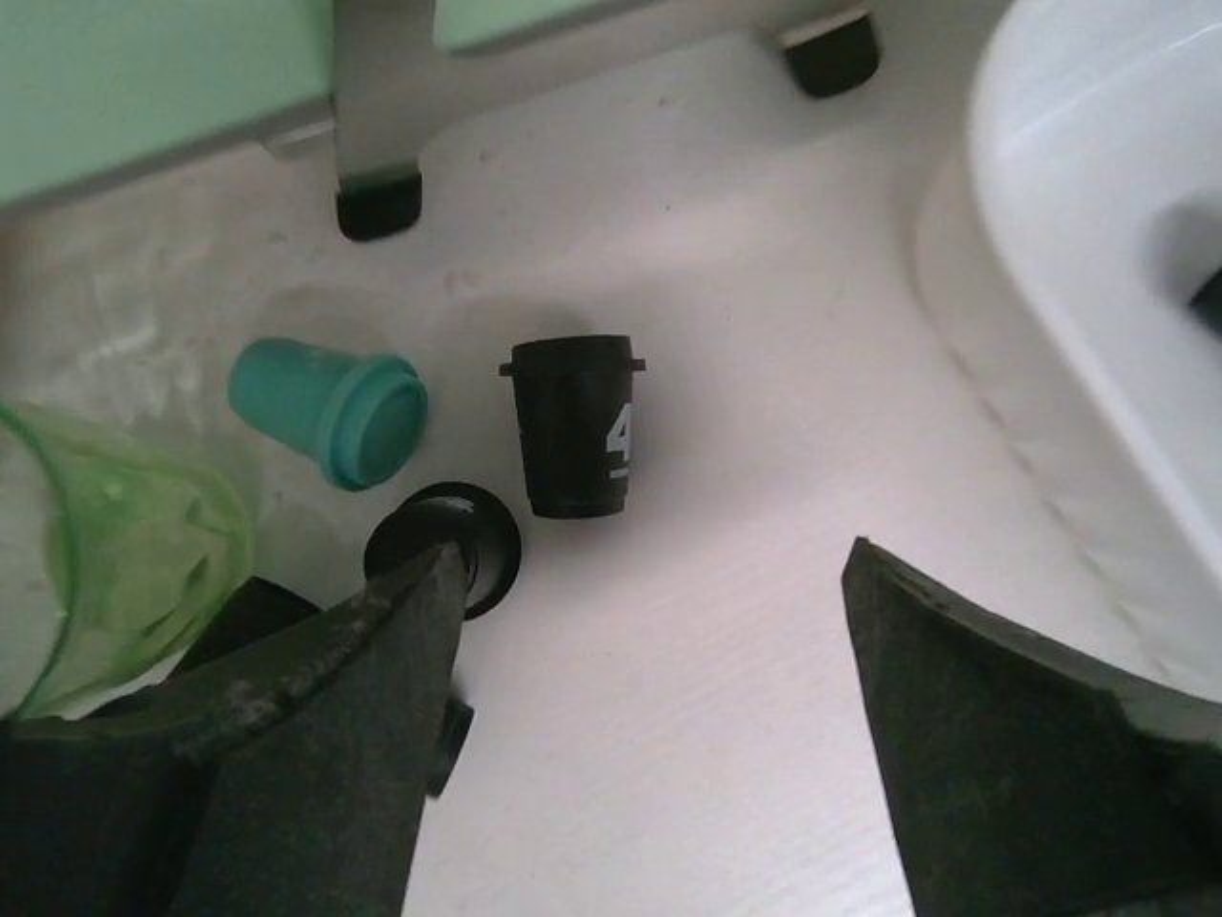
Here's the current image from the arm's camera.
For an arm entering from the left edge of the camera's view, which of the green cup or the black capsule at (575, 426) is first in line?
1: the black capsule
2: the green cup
2: the green cup
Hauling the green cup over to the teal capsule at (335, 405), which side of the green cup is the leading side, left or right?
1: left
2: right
2: right
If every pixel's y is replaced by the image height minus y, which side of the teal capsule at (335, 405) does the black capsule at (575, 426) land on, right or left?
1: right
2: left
1: right
